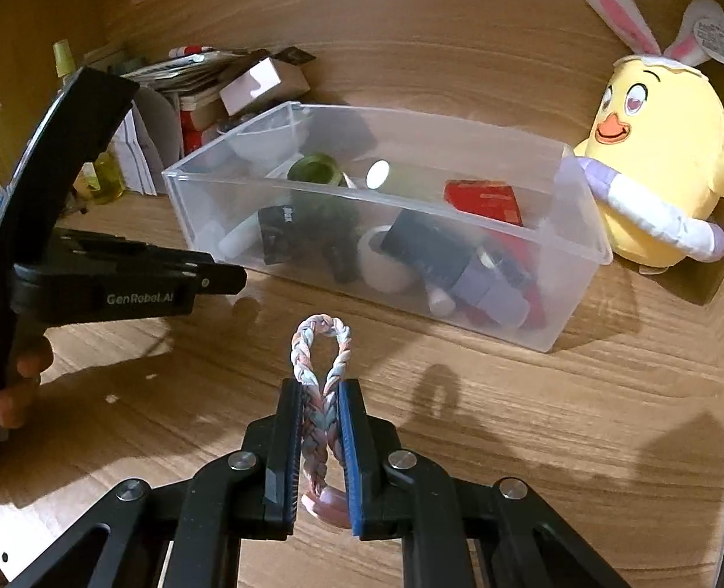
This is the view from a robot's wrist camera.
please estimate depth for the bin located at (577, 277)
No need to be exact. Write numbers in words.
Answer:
Fifteen centimetres.
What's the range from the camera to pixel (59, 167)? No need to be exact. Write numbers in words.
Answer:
Nine centimetres.
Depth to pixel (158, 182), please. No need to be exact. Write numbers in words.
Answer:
Thirty-three centimetres.
